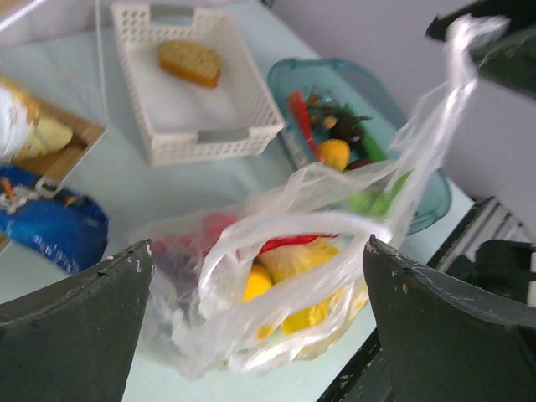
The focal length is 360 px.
Right now, the blue packet @ (x=14, y=201) is 13 inches from the gripper tips.
